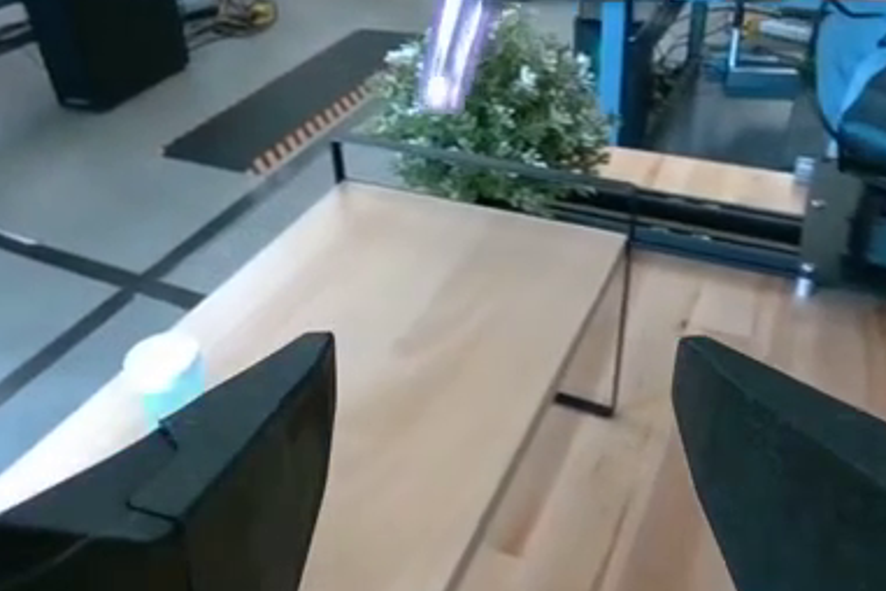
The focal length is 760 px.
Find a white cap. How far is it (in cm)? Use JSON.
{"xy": [159, 359], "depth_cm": 28.6}
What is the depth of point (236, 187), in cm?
255.5
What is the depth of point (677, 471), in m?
0.478
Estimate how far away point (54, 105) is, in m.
3.255
